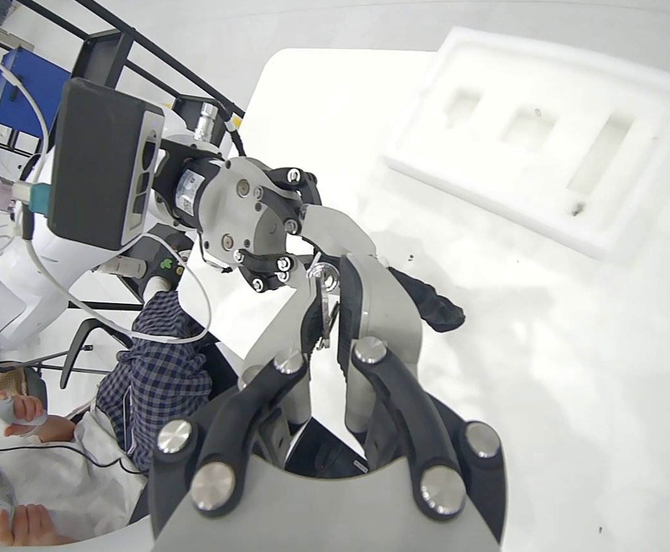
i need the depth for point [485, 467]
In inches, please.
2.5 inches.
What's the as-the-crow-flies distance from point [283, 427] to point [407, 154]? In inches, please.
16.3 inches.
which one is more distant point [407, 154] or point [137, 394]
Point [137, 394].
